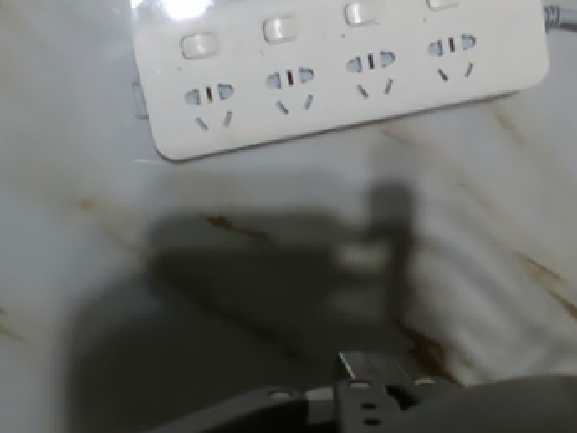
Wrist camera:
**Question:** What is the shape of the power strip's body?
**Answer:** The power strip's body is an elongated rectangle with rounded corners.

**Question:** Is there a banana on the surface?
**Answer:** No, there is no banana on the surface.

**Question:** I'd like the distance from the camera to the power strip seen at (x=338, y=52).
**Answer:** approximately 15.1 in

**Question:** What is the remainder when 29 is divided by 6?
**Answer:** The remainder is 5.

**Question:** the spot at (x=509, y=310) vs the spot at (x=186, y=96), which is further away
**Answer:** the spot at (x=509, y=310)

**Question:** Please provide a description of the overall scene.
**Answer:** A white power strip with a row of sockets and switches lies on a pale, marble-patterned surface with brown veins. A dark shadow falls across the middle of the surface, and parts of a dark gripper are visible along the bottom edge.

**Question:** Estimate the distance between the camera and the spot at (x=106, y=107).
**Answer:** approximately 15.8 in

